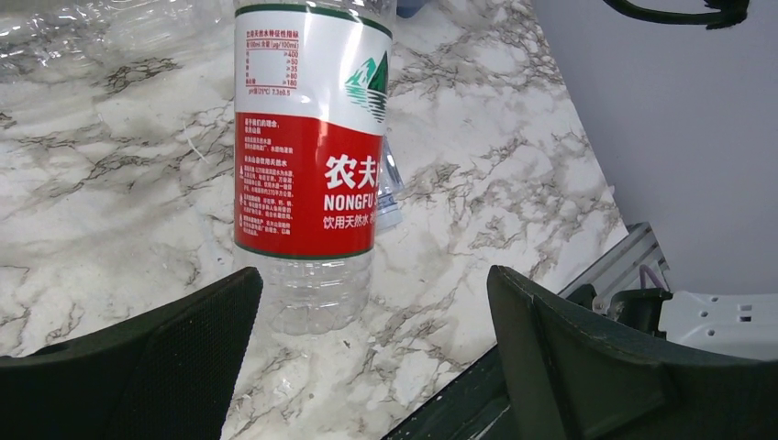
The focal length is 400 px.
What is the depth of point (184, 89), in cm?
33.9
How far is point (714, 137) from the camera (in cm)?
56.3
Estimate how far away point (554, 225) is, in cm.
55.9
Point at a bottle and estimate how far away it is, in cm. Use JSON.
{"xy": [312, 46], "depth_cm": 14.0}
